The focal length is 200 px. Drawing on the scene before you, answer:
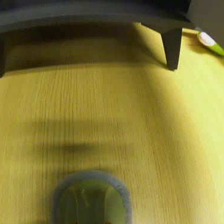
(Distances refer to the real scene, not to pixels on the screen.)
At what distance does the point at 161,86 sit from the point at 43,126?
193 mm

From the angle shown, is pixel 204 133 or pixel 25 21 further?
pixel 204 133

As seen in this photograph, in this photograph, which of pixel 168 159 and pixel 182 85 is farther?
pixel 182 85

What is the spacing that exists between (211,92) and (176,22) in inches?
6.26

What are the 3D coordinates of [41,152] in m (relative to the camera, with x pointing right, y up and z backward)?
(-0.084, -0.054, -0.217)

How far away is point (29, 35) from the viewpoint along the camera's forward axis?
1.225ft

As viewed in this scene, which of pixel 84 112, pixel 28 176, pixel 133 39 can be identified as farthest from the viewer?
pixel 133 39

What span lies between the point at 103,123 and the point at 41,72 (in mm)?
146

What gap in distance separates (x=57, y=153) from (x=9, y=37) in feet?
1.113

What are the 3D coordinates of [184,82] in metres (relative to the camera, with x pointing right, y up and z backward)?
(0.127, 0.063, -0.324)

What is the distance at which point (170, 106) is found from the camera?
285 mm

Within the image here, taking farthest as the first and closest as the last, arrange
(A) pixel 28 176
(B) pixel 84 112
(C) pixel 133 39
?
1. (C) pixel 133 39
2. (B) pixel 84 112
3. (A) pixel 28 176

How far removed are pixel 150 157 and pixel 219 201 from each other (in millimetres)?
119

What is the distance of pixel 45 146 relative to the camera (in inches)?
8.79

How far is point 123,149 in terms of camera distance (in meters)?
0.232

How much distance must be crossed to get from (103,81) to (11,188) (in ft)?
0.707

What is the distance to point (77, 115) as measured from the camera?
0.255 m

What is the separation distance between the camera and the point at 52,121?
24.6cm

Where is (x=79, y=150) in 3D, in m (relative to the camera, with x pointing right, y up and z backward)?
(-0.038, -0.052, -0.225)

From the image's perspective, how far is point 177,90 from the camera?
12.12 inches

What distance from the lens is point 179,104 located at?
0.290 meters

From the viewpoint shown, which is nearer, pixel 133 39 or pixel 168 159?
pixel 168 159

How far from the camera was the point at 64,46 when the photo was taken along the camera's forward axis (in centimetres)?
34.9
